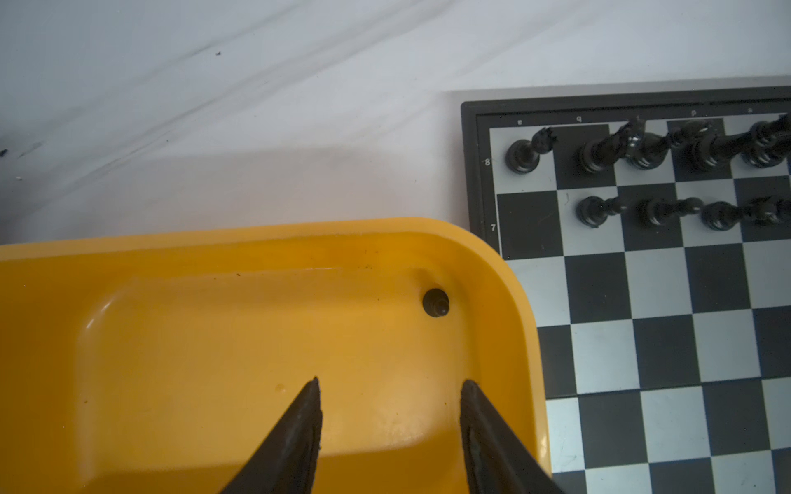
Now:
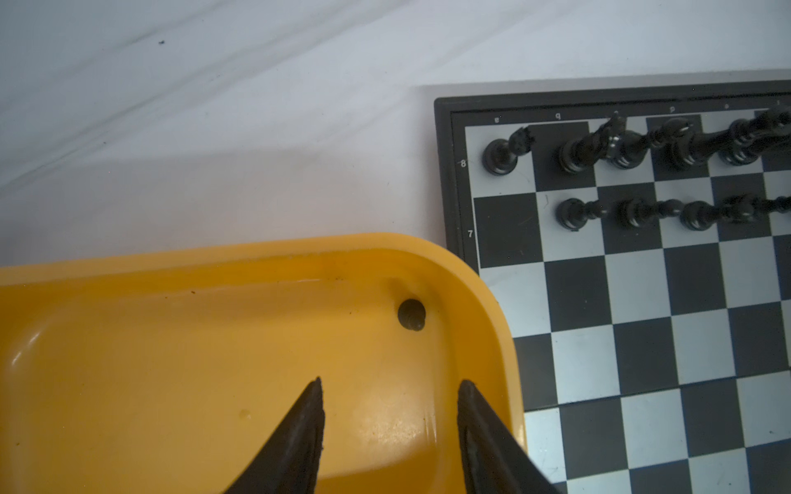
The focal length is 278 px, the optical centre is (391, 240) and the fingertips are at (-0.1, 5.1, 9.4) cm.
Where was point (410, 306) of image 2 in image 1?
[435, 294]
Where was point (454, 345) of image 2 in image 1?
[477, 333]
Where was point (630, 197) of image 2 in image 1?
[651, 196]
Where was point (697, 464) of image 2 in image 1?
[720, 463]
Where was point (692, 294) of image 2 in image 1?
[714, 293]
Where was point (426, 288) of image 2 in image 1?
[451, 279]
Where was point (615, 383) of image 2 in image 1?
[634, 377]
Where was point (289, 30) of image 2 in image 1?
[329, 41]
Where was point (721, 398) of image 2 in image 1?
[745, 398]
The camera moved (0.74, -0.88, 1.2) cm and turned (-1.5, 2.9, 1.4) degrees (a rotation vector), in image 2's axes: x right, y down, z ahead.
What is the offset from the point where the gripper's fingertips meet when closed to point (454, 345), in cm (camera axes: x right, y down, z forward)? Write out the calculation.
In image 1: (477, 333)
Lens distortion: small
With the camera's turn undone = (477, 333) rotated by (1.5, -2.9, -1.4) degrees = (463, 322)
Disparity in y = 322 − 345 = -23 px
Pixels from centre = 322 − 240 = 82 px
Depth = (focal length × move down − pixels from centre × move ahead) ÷ disparity = (278 × (-0.88) − 82 × 1.2) ÷ (-23) = (-244.64 − 98.4) ÷ (-23) = -343.04 ÷ (-23) = 14.9 cm
Right of the camera ≈ 3.4 cm
Down from the camera ≈ 5.3 cm
From the fingertips = (right, down, depth) − fingertips = (3.4, 5.3, 14.9) − (-0.1, 5.1, 9.4) = (3.5, 0.2, 5.5) cm
Between the fingers? no
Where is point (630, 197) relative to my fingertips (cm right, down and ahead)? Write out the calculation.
In image 1: (651, 196)
Lens distortion: small
With the camera's turn undone = (651, 196) rotated by (1.5, -2.9, -1.4) degrees = (626, 185)
Disparity in y = 185 − 197 = -12 px
Pixels from centre = 185 − 240 = -55 px
Depth = (focal length × move down − pixels from centre × move ahead) ÷ disparity = (278 × (-0.88) − (-55) × 1.2) ÷ (-12) = (-244.64 − (-66)) ÷ (-12) = -178.64 ÷ (-12) = 14.9 cm
Right of the camera = (x − centre x) × depth ÷ focal length = (630 − 391) × 14.9 ÷ 278 = 12.8 cm
Down from the camera = (y − centre y) × depth ÷ focal length = (197 − 240) × 14.9 ÷ 278 = -2.3 cm
From the fingertips = (right, down, depth) − fingertips = (12.8, -2.3, 14.9) − (-0.1, 5.1, 9.4) = (12.9, -7.4, 5.5) cm
Between the fingers? no
